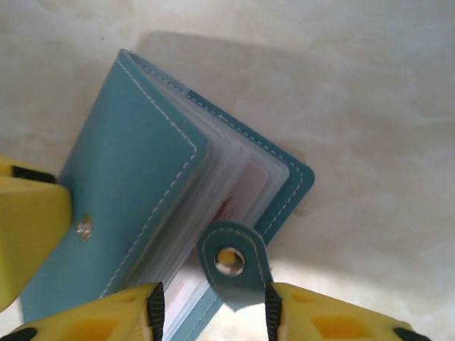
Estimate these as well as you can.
Measured from the fingertips, the rounded teal snap strap at (232,261) is 0.012 m away.
In the pointing direction, the distance still to close between the jaws and the small plain metal stud at (85,225) is 0.018 m.
I need to move sideways to line up with the small plain metal stud at (85,225), and the move is 0.045 m left.
In tool coordinates, the vertical delta from the gripper's pointing axis to the small plain metal stud at (85,225) is 0.015 m up.
